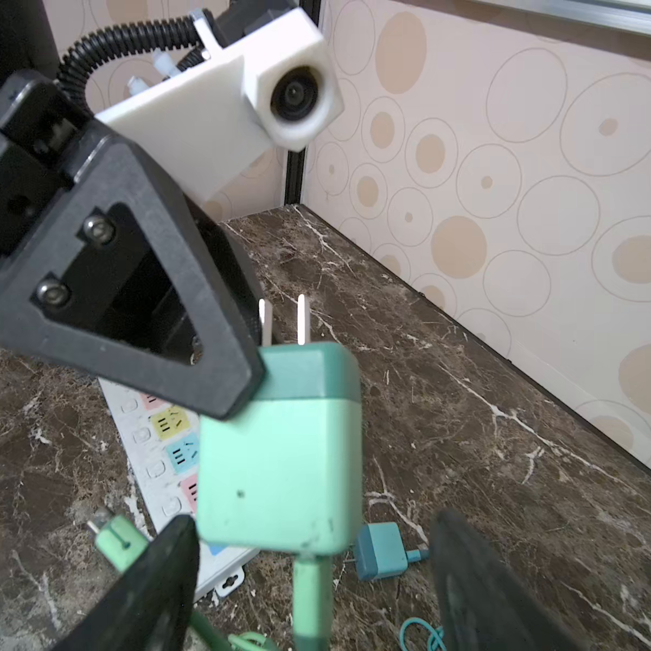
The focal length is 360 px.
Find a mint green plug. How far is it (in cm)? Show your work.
Position in the image: (281, 457)
Edge pixels: (200, 448), (361, 448)
Span in the image = 361 - 200 = 161 px
True span ≈ 4.0 cm
Distance = focal length · true span / span in the image = 360 · 4.0 / 161 = 8.9 cm
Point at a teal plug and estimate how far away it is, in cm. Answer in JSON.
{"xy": [383, 559], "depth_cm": 34.5}
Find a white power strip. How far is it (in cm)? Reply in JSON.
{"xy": [155, 426], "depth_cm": 40.0}
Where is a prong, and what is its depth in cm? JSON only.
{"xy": [263, 304], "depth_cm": 13.3}
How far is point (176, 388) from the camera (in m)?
0.092
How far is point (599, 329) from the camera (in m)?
0.519
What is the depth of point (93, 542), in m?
0.344
